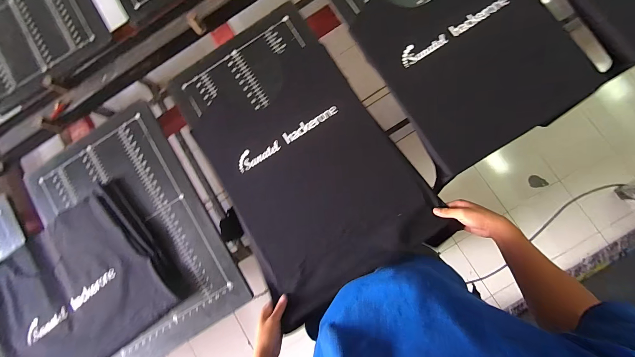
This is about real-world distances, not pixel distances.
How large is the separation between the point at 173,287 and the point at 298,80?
61.1 cm

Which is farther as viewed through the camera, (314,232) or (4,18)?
(4,18)

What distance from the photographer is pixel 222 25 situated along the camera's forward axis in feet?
2.432

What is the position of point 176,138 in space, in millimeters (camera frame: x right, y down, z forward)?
(-381, -109, 732)

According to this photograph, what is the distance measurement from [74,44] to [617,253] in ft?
7.728

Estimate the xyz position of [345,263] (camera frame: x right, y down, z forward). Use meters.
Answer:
(0.065, 0.198, 0.628)

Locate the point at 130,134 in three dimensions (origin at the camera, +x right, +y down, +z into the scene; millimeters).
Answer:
(-506, -119, 732)

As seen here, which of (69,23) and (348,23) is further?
(69,23)

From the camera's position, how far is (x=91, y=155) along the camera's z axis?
74.9cm

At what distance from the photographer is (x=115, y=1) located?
0.790 meters

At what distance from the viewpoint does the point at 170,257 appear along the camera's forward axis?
2.260 feet

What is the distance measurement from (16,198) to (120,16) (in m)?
0.620

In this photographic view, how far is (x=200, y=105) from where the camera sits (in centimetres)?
71.2

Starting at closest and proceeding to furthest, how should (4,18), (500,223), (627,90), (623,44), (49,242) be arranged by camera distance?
(500,223), (623,44), (49,242), (4,18), (627,90)

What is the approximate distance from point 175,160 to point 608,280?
2.001 m

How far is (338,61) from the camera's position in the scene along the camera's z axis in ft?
2.249

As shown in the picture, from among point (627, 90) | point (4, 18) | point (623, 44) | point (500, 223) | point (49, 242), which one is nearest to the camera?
point (500, 223)

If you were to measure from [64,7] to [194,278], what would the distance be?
2.901 feet

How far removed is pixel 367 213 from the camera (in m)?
0.647

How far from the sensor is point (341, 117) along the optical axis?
670 mm

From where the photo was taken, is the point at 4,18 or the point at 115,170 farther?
the point at 4,18

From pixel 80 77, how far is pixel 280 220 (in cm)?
69.9

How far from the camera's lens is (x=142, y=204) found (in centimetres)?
71.0
